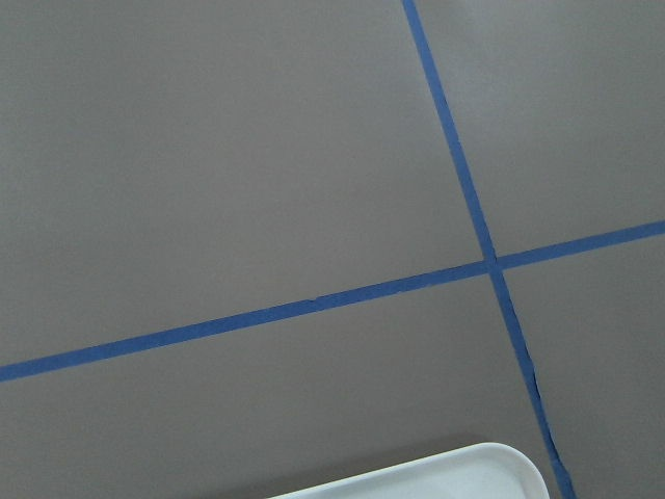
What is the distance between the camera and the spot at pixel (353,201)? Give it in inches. 12.8
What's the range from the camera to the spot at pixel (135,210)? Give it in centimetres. 31.2
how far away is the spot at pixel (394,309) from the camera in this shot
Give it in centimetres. 31.0
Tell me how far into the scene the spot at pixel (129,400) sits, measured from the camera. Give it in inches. 11.2
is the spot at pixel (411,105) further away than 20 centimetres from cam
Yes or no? yes
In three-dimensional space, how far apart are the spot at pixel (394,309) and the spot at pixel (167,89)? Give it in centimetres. 21.6
